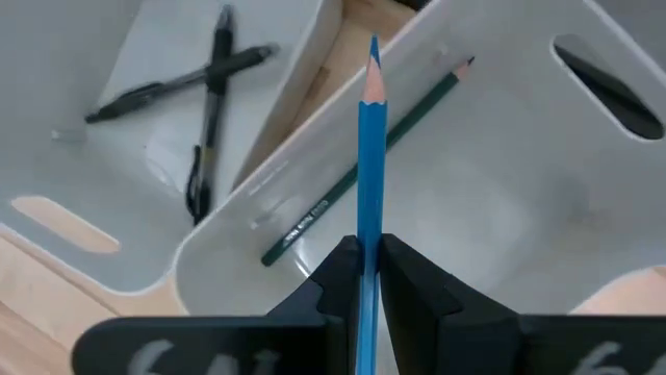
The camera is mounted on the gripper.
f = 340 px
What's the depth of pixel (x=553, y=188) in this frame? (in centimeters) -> 19.5 centimeters
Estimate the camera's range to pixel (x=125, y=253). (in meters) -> 0.171 meters
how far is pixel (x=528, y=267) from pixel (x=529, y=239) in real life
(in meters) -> 0.017 meters
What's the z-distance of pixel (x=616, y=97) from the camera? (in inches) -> 7.4 inches
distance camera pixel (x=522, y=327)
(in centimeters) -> 3.5 centimeters
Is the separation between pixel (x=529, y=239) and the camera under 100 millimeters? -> No
